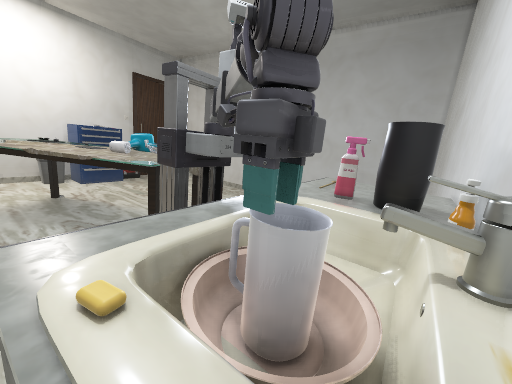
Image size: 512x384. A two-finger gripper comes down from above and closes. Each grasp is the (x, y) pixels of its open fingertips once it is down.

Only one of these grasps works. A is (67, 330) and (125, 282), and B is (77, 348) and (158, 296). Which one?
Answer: A

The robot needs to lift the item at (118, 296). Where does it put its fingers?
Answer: [[74, 319], [123, 288]]

